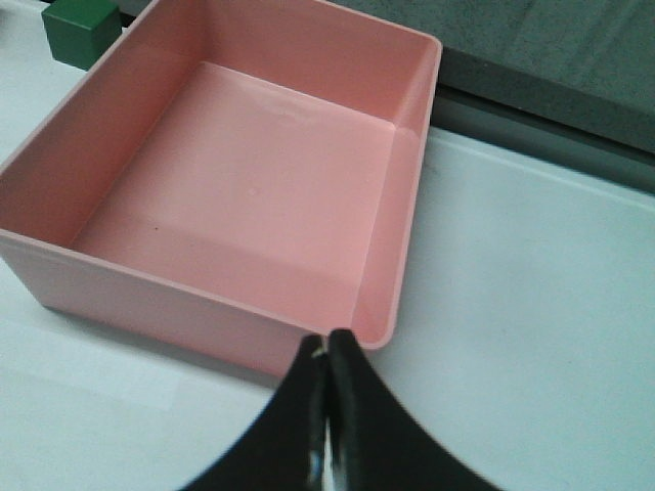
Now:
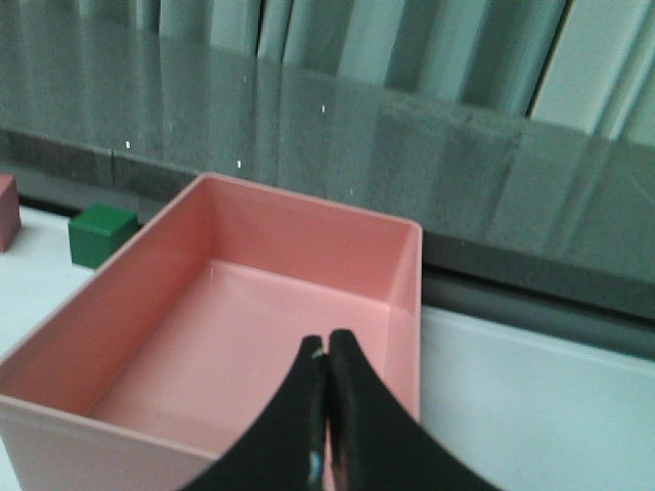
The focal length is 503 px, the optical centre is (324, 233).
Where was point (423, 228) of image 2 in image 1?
[443, 45]
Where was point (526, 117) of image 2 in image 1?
out of view
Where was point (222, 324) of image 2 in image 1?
[219, 139]
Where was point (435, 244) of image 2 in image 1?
[454, 64]
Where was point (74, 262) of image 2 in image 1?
[55, 57]
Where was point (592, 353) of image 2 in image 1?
[593, 186]
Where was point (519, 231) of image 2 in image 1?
[551, 51]
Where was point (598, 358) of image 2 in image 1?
[597, 192]
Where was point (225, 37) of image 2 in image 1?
out of view
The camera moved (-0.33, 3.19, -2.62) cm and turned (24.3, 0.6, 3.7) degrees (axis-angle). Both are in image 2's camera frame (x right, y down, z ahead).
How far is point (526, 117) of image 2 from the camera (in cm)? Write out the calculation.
Same point in image 1: out of view, so can't triangulate
Estimated depth ≈ 109.4 cm
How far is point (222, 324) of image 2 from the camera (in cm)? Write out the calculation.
Same point in image 1: (219, 139)
Lens distortion: small
With the camera's turn undone = (219, 139) rotated by (-24.3, -0.6, -3.7) degrees = (213, 363)
Parallax in y = 363 − 324 = 39 px
Pixels from centre = 363 − 233 = 130 px
Depth = (focal length × move down − pixels from centre × move ahead) ÷ parallax = (503 × 3.19 − 130 × (-2.62)) ÷ 39 = (1604.57 − (-340.6)) ÷ 39 = 1945.17 ÷ 39 = 49.9 cm
